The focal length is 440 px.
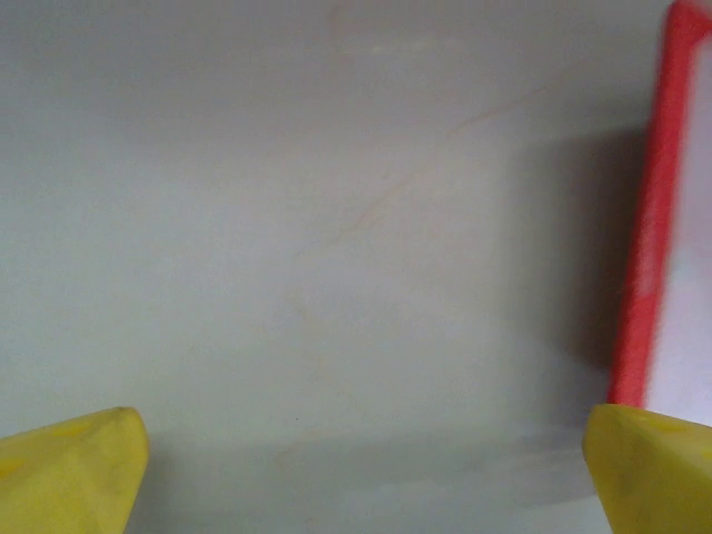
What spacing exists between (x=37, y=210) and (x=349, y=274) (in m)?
0.081

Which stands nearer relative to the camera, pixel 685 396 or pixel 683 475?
pixel 683 475

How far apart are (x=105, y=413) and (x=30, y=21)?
0.100 m

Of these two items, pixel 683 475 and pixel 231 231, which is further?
pixel 231 231

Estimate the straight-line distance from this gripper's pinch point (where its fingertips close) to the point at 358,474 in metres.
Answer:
0.031

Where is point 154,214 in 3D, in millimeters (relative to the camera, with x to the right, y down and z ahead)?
(-52, -13, 112)

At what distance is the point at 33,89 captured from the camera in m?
0.110

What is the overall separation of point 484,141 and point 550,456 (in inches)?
3.50

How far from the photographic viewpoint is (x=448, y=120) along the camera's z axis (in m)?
0.119

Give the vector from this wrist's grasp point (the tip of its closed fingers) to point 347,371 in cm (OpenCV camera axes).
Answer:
(-0.4, -0.7, 2.2)

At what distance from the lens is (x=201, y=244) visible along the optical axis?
0.113 metres

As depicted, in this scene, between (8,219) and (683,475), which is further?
(8,219)

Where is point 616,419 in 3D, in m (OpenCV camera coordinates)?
(0.049, 0.029, 0.082)

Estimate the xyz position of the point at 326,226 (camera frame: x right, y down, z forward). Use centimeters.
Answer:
(-0.8, -1.1, 11.6)

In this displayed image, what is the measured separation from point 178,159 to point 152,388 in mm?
59

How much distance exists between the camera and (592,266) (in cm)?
12.2

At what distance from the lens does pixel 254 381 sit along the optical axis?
114 millimetres

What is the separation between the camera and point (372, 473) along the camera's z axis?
0.116m

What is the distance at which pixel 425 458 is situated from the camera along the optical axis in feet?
0.386

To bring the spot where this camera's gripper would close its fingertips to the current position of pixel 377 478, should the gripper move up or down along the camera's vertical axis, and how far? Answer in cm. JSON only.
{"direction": "down", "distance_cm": 2.2}

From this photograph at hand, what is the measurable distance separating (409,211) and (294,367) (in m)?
0.051

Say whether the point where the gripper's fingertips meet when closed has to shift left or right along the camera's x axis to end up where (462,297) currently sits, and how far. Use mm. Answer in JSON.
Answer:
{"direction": "right", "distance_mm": 27}

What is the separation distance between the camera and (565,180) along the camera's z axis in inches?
4.77

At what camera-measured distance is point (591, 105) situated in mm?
122
